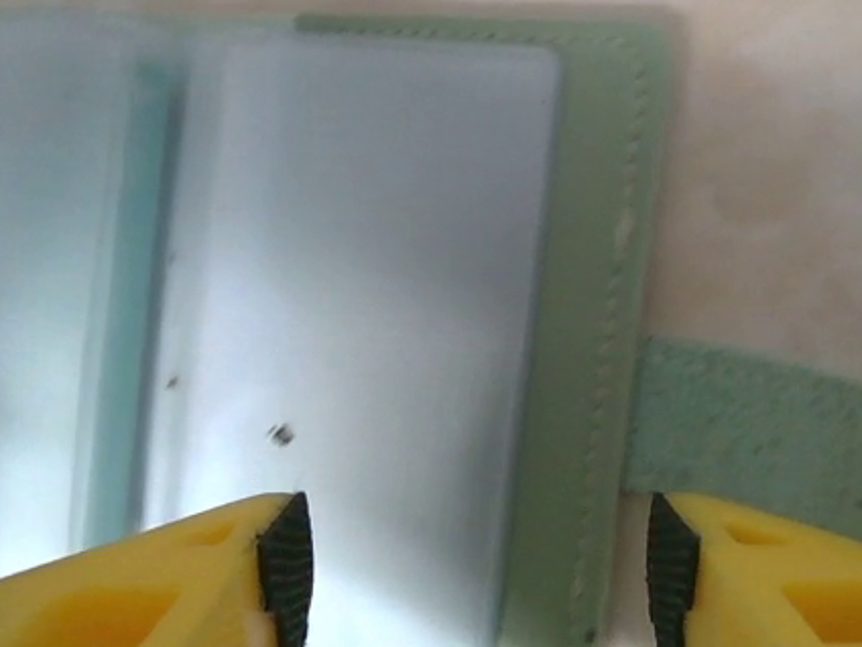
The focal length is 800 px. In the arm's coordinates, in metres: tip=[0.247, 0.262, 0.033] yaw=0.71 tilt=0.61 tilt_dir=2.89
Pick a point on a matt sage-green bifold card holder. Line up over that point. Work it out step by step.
Matt sage-green bifold card holder: pixel (175, 267)
Spot straight below the gripper: (527, 493)
Error right in the picture ≈ -0.058 m
Error up in the picture ≈ 0.032 m
Picture right, in the arm's axes = (cos(yaw), sin(yaw)) = (cos(0.71), sin(0.71)) = (0.758, 0.652)
Picture up, in the arm's axes = (-sin(yaw), cos(yaw)) = (-0.652, 0.758)
Move = error right × picture right + error up × picture up = -0.058 × (0.758, 0.652) + 0.032 × (-0.652, 0.758) = (-0.065, -0.014) m
New position = tip + move = (0.247, 0.262) + (-0.065, -0.014) = (0.182, 0.248) m
Distance to move = √((-0.065)² + (-0.014)²) = 0.066 m
Lined up already (within 0.02 m)? 0.066 ≥ 0.02, so no
